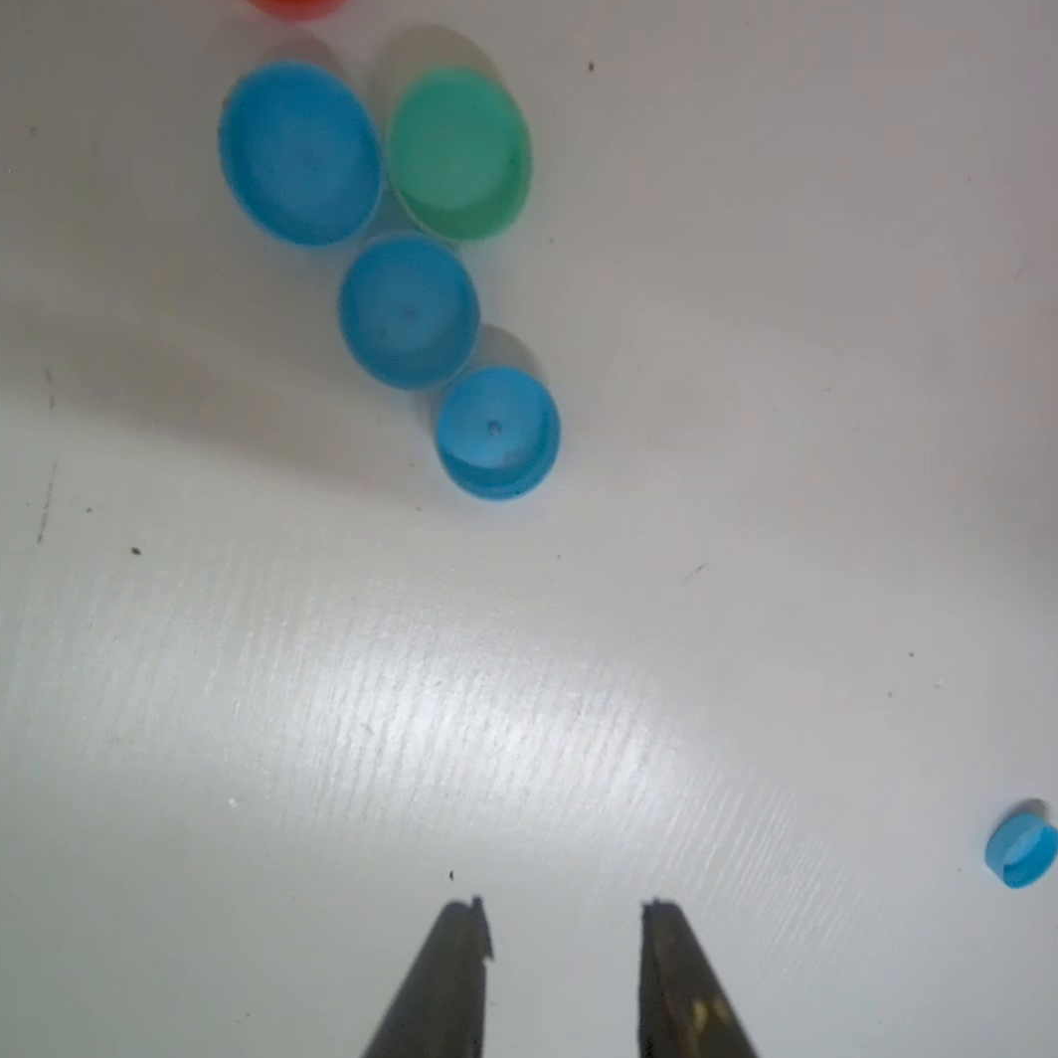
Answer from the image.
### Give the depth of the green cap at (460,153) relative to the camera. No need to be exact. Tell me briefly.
Maybe 0.12 metres.

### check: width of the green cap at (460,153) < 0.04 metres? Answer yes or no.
Yes.

